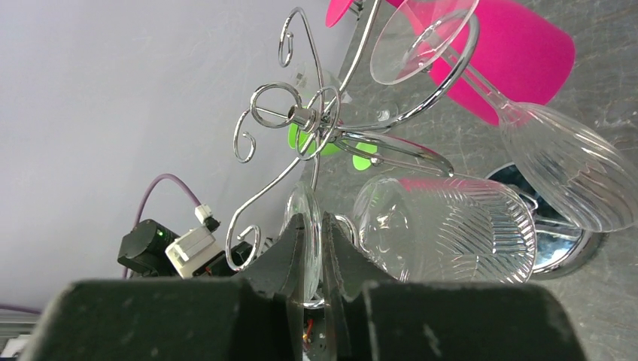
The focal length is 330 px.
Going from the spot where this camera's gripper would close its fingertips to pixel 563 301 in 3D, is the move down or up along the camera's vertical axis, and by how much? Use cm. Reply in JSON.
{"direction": "down", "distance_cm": 11.1}

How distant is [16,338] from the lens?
0.663 m

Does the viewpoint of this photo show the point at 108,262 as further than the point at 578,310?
Yes

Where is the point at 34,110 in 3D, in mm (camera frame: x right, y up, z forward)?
(-577, 145, 657)

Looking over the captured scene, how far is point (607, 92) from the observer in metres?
0.363

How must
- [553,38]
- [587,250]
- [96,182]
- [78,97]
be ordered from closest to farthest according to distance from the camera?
[553,38] → [587,250] → [78,97] → [96,182]

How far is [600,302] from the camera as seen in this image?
321 millimetres

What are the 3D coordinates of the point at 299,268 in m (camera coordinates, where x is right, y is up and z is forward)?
(-0.005, -0.023, 0.087)

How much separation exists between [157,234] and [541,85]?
43.8 cm

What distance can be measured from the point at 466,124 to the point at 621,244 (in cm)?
24.7

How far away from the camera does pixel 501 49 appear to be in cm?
23.6

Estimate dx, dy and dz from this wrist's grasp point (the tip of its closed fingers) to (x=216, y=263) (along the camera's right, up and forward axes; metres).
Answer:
(-0.129, -0.088, 0.267)

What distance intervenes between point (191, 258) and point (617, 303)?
44.8cm

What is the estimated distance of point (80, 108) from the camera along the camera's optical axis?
0.691 meters

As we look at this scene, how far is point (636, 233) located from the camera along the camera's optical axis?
1.028ft

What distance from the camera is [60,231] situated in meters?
0.726

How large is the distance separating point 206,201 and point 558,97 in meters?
0.772

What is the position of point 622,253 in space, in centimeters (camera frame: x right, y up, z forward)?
(30.0, -7.0, 31.7)

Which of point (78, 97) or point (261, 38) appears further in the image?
point (261, 38)

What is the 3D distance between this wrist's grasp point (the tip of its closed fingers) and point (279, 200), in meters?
0.825

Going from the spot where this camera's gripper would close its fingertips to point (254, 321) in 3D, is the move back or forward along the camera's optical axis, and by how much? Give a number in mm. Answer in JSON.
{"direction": "back", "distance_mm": 113}

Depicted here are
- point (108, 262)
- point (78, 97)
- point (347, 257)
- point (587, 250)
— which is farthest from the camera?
point (108, 262)

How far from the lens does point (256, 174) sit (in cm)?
91.3

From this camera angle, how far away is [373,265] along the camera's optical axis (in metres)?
0.085

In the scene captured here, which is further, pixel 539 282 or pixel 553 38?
pixel 539 282

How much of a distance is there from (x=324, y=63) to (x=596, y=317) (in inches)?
32.03

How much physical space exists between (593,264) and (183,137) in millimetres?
800
